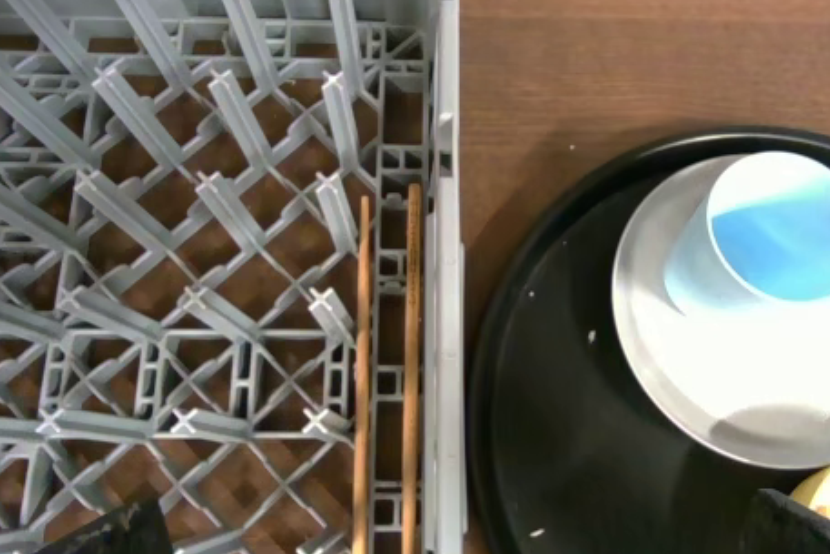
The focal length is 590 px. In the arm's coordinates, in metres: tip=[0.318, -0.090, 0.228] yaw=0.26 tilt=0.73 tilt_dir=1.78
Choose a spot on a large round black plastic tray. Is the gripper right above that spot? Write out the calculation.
Large round black plastic tray: at (611, 504)
Going straight down, the gripper lands at: (439, 502)
Offset right in the image ≈ 0.096 m
Offset up in the image ≈ -0.003 m
Image right, in the arm's axes = (cos(yaw), sin(yaw)) = (cos(0.26), sin(0.26)) = (0.966, 0.257)
Image up, in the arm's axes = (-sin(yaw), cos(yaw)) = (-0.257, 0.966)
Move = offset right × image right + offset up × image up = 0.096 × (0.966, 0.257) + (-0.003) × (-0.257, 0.966) = (0.094, 0.022) m
New position = tip + move = (0.318, -0.090) + (0.094, 0.022) = (0.412, -0.068) m
Distance to move = √(0.094² + 0.022²) = 0.097 m
Lined up (within 0.02 m)? 0.097 ≥ 0.02, so no
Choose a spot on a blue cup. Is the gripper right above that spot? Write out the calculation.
Blue cup: at (769, 253)
Going straight down, the gripper lands at: (439, 502)
Offset right in the image ≈ 0.171 m
Offset up in the image ≈ 0.125 m
Image right, in the arm's axes = (cos(yaw), sin(yaw)) = (cos(0.26), sin(0.26)) = (0.966, 0.257)
Image up, in the arm's axes = (-sin(yaw), cos(yaw)) = (-0.257, 0.966)
Move = offset right × image right + offset up × image up = 0.171 × (0.966, 0.257) + 0.125 × (-0.257, 0.966) = (0.133, 0.165) m
New position = tip + move = (0.318, -0.090) + (0.133, 0.165) = (0.451, 0.075) m
Distance to move = √(0.133² + 0.165²) = 0.212 m
Lined up (within 0.02 m)? 0.212 ≥ 0.02, so no
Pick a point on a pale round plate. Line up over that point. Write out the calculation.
Pale round plate: at (789, 391)
Going straight down, the gripper lands at: (439, 502)
Offset right in the image ≈ 0.204 m
Offset up in the image ≈ 0.060 m
Image right, in the arm's axes = (cos(yaw), sin(yaw)) = (cos(0.26), sin(0.26)) = (0.966, 0.257)
Image up, in the arm's axes = (-sin(yaw), cos(yaw)) = (-0.257, 0.966)
Move = offset right × image right + offset up × image up = 0.204 × (0.966, 0.257) + 0.060 × (-0.257, 0.966) = (0.182, 0.110) m
New position = tip + move = (0.318, -0.090) + (0.182, 0.110) = (0.500, 0.020) m
Distance to move = √(0.182² + 0.110²) = 0.213 m
Already lined up (within 0.02 m)? 0.213 ≥ 0.02, so no
